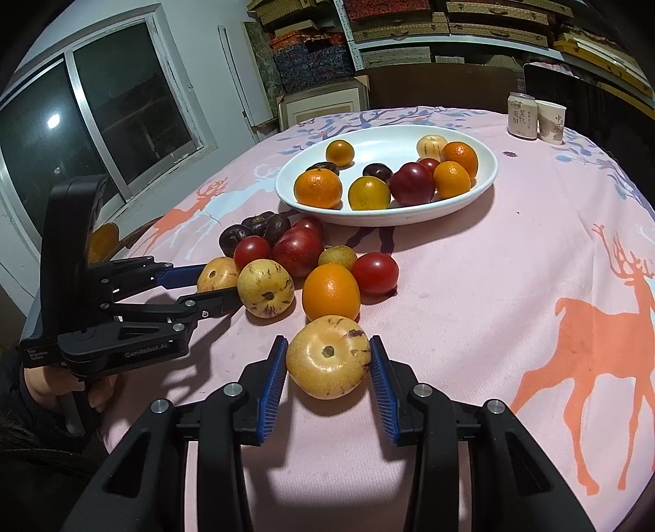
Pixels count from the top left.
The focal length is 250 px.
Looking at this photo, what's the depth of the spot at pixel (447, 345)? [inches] 5.1 inches
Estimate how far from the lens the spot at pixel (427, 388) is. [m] 0.074 meters
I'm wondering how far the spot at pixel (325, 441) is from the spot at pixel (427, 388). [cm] 6.9 centimeters
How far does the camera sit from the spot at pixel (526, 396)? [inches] 3.6 inches
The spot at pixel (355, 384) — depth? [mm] 107 millimeters
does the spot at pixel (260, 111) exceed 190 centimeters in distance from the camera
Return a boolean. false
